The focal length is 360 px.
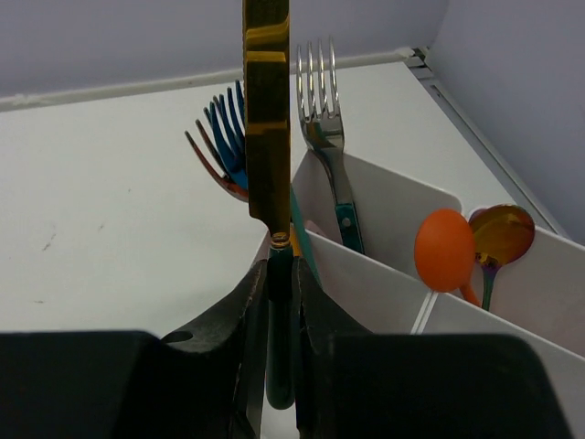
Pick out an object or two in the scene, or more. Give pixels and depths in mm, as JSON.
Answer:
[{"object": "upright gold-bladed knife", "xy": [267, 110], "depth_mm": 115}]

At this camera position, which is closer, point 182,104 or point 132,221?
point 132,221

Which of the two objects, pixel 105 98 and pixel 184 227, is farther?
pixel 105 98

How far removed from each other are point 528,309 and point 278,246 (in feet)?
0.60

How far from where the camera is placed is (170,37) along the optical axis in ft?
1.39

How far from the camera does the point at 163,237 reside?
32.0 centimetres

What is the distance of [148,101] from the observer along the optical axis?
42.0 cm

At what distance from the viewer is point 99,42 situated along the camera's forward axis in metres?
0.41

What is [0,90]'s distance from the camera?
16.36 inches

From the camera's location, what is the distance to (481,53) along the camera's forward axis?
461 mm

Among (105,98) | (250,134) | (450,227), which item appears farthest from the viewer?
(105,98)

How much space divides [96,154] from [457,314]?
361mm

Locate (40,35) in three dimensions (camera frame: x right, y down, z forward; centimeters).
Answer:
(-27.2, -20.0, 38.3)

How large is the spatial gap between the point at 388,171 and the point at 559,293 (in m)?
0.12

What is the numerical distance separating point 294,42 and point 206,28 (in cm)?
11.8

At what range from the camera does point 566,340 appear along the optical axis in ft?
0.72

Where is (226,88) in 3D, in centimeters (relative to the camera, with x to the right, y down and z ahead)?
(-8.4, -16.6, 44.6)

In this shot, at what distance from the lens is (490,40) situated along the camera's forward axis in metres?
0.44
